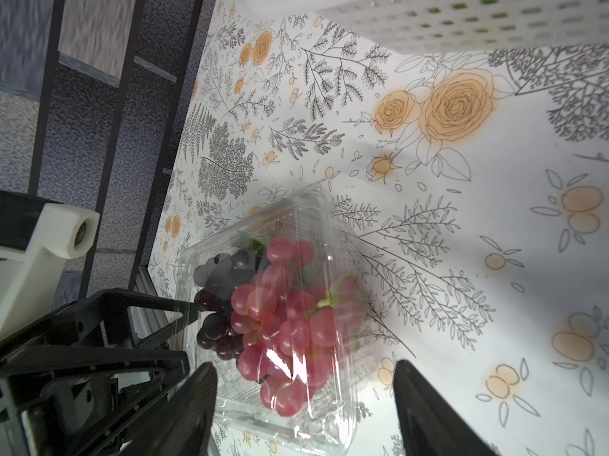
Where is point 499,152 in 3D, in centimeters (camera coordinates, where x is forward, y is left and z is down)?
(14.0, -10.5, -3.8)

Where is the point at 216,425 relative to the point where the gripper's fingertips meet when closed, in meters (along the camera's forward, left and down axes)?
(0.201, 0.103, 0.165)

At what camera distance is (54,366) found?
4.69 inches

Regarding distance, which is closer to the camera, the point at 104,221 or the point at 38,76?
the point at 38,76

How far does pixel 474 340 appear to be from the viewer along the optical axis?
0.452ft

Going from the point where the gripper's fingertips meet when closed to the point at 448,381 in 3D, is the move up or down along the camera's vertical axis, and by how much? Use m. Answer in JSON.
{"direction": "down", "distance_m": 0.029}

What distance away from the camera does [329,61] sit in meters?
0.235

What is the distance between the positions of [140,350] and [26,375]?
0.045 meters

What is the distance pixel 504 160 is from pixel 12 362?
0.256 m

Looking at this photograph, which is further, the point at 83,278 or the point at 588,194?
the point at 83,278

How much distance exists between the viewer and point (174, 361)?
0.499ft

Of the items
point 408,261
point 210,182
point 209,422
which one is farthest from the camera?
point 210,182

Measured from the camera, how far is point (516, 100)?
13.7 cm

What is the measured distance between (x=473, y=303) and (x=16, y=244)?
0.262 m

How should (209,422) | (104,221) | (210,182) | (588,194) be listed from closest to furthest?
(209,422), (588,194), (210,182), (104,221)

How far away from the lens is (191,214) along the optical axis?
412mm

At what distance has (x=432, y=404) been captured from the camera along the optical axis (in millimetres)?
72

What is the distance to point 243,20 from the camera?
362 mm

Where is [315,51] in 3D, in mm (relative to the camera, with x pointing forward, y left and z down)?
(251, -10, -161)

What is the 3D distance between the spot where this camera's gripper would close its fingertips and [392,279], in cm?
9.9

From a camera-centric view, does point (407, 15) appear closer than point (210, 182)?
Yes

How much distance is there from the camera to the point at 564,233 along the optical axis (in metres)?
0.119

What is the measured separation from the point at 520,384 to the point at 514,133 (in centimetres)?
11.7

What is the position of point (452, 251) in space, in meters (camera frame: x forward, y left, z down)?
(0.149, -0.086, 0.013)

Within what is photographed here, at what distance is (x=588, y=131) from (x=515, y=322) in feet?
0.291

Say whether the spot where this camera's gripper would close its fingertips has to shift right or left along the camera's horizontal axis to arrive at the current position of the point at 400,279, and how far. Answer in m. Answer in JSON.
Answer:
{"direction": "right", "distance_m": 0.063}

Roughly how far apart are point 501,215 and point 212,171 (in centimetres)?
34.6
